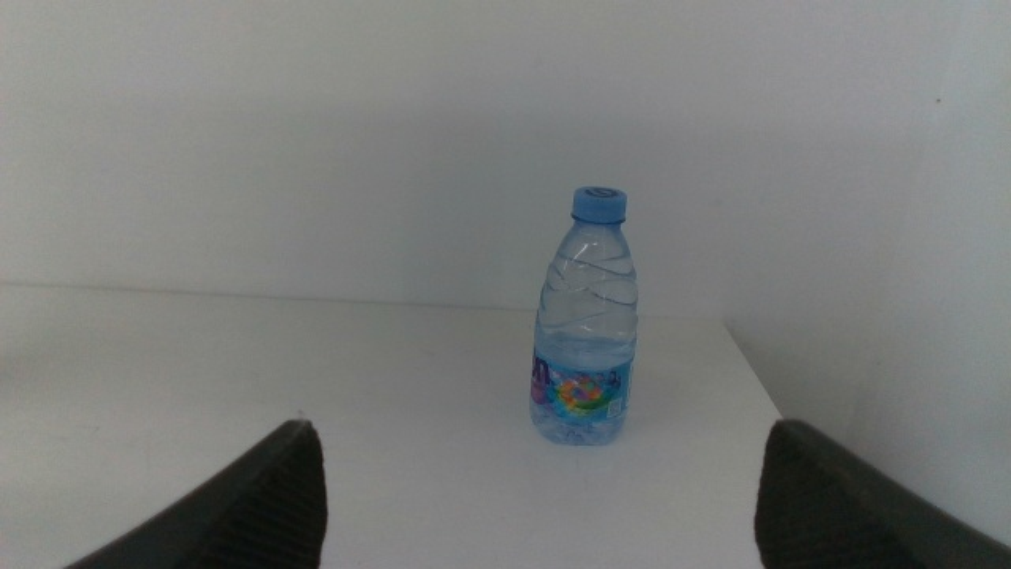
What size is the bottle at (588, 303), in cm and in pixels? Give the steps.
Physical size ≈ 16.4 cm
Opposite edges: (576, 442), (599, 189)
Apparent size = √((599 - 576)² + (442 - 189)²) = 254 px
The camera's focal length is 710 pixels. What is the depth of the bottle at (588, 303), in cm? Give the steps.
Distance from the camera = focal length × physical size / apparent size = 710 × 16.4 / 254 = 45.8 cm
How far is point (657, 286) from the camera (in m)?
0.660
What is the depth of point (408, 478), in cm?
44.1
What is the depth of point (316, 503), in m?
0.113
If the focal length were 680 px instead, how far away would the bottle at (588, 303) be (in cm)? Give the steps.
Distance from the camera = focal length × physical size / apparent size = 680 × 16.4 / 254 = 43.9 cm
